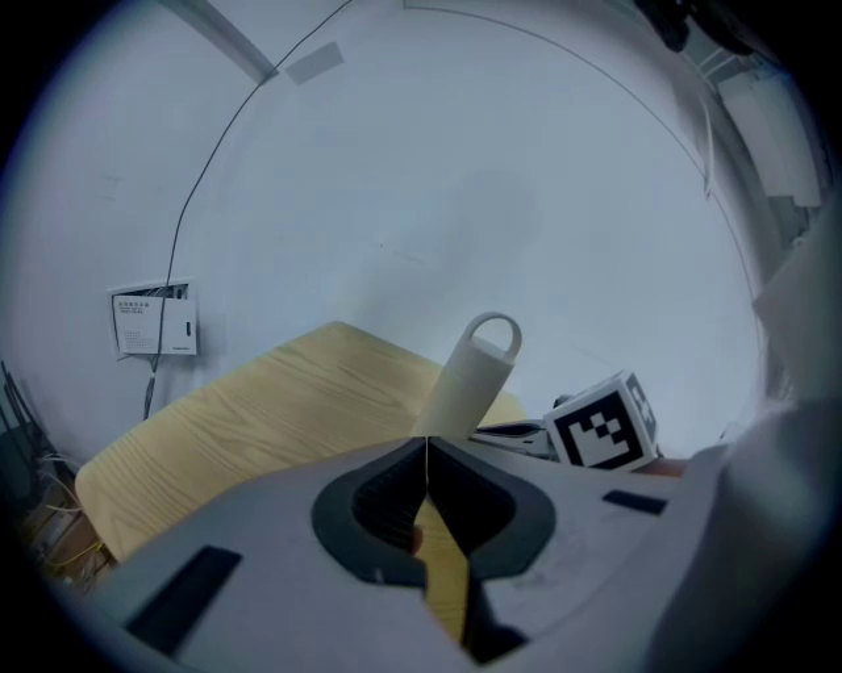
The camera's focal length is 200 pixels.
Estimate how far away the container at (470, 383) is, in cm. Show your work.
True size ≈ 5.5 cm
Edges: (443, 366), (496, 395)
Size in the image = sqrt((496 - 443)^2 + (395 - 366)^2) = 60 px
Depth = focal length * true size / size in the image = 200 * 5.5 / 60 = 18.3 cm
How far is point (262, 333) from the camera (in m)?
0.603
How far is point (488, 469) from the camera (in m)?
0.067
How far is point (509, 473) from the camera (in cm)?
6.3
